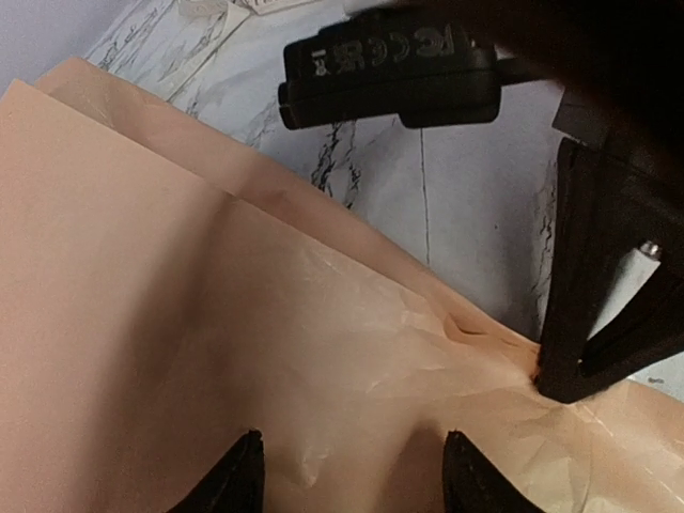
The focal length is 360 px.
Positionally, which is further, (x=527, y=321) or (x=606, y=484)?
(x=527, y=321)

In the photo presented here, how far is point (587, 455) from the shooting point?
85mm

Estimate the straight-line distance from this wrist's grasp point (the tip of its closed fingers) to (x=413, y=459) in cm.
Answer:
2.3

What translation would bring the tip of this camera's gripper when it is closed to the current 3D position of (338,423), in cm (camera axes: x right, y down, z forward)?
(-0.4, -0.2, 1.6)

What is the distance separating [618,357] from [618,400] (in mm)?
31

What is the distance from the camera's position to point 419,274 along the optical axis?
0.117 metres

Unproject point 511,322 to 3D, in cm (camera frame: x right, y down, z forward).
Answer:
(5.9, 2.1, 12.0)

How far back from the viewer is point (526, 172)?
0.436ft

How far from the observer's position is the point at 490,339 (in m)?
0.107

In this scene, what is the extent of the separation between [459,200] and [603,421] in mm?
98

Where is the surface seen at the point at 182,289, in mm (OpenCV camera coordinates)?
(-62, 9, 124)

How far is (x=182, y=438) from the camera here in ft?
0.342

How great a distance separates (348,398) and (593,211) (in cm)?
9.1

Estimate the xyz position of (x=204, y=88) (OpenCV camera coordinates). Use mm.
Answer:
(-92, -112, 200)

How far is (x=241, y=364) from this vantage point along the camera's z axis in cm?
11.6

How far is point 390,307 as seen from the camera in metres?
0.119

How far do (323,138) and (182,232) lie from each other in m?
0.078

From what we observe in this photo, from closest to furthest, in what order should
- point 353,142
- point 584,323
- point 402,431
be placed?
1. point 584,323
2. point 402,431
3. point 353,142

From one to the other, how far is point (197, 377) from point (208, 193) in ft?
0.231

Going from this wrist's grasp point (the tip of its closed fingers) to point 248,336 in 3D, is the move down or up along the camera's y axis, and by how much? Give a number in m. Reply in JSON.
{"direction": "up", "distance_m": 0.028}

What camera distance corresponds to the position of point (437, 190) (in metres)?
0.141

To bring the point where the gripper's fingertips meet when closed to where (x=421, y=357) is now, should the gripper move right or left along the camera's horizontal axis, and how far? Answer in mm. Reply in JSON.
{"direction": "right", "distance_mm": 23}

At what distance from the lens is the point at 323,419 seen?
0.358 feet

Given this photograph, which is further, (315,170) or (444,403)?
(315,170)

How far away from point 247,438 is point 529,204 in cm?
12.8

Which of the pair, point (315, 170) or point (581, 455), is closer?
point (581, 455)

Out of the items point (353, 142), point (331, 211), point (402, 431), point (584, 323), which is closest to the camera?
point (584, 323)
